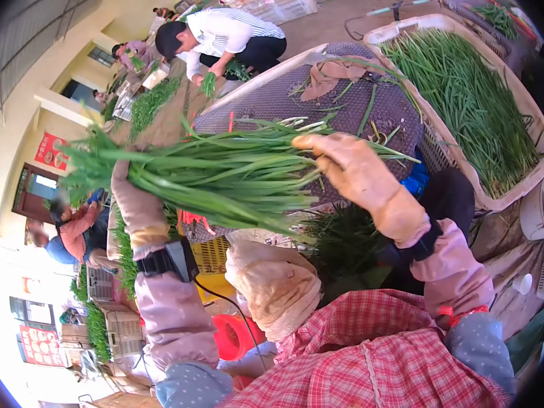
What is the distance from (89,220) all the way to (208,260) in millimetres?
1418

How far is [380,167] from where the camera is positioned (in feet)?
0.771

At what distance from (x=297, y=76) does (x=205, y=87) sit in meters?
0.517

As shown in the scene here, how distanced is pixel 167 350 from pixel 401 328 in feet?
1.156

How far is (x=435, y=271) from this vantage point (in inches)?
7.41

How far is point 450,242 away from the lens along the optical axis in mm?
193

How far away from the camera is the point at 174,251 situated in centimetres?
27.0

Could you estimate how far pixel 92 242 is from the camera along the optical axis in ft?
4.480

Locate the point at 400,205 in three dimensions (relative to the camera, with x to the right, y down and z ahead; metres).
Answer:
(0.151, 0.003, 0.213)

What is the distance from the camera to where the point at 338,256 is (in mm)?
703

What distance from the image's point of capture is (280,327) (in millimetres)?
395

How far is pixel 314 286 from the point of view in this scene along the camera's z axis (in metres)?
0.447

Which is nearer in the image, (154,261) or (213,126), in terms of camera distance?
(154,261)

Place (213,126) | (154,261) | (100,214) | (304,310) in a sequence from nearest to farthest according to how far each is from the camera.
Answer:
(154,261) < (304,310) < (213,126) < (100,214)

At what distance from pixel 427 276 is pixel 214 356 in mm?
315

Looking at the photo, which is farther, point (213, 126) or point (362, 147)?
point (213, 126)

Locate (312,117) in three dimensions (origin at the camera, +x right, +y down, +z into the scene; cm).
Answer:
(10.4, -21.9, 49.8)

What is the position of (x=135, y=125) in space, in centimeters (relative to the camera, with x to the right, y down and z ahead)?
(-173.9, -100.3, 212.0)

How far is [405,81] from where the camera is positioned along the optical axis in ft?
1.302

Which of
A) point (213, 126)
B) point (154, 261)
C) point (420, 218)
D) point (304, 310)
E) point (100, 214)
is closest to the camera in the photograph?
point (420, 218)

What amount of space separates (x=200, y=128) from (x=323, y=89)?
467 millimetres

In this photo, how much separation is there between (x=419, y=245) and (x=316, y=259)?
0.582 m
